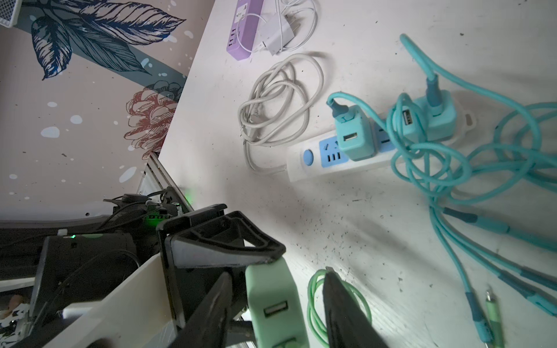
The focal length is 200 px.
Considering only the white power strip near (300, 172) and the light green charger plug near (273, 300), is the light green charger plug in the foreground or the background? the foreground
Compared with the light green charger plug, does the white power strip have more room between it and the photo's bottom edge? yes
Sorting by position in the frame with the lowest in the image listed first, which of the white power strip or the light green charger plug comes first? the light green charger plug
